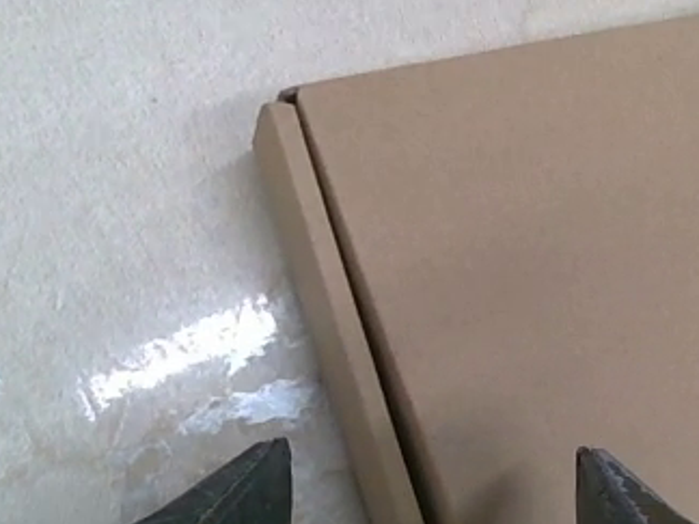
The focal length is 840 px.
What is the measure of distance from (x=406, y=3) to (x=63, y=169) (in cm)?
9.4

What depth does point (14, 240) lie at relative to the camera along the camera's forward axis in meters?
0.190

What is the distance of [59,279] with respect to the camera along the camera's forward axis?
0.191 metres

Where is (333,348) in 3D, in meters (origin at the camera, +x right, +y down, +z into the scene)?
(-0.003, 0.018, 0.174)

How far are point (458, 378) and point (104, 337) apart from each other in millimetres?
78

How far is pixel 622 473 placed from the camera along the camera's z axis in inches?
4.77

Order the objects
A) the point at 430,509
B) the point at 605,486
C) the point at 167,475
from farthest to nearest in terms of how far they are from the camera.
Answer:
the point at 167,475 → the point at 430,509 → the point at 605,486

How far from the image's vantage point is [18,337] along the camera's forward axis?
18.7cm

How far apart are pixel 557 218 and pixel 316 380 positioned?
0.220ft

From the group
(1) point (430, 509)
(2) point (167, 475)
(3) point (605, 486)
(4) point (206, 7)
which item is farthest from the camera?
(4) point (206, 7)

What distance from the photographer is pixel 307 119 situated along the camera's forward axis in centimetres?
17.2

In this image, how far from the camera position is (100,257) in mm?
193

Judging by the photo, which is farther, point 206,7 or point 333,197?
point 206,7

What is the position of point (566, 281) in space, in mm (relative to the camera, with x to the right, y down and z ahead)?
(46, 4, 175)

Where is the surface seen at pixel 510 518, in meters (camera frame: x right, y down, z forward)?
(0.031, 0.051, 0.160)

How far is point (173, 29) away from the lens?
0.207m

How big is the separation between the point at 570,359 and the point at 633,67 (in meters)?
0.073

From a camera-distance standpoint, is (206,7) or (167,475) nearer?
(167,475)

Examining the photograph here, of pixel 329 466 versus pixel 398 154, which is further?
pixel 329 466

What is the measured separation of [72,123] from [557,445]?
0.415ft

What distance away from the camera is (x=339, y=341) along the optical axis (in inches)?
6.67

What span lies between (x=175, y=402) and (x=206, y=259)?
33 millimetres

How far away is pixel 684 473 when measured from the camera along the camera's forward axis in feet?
0.558
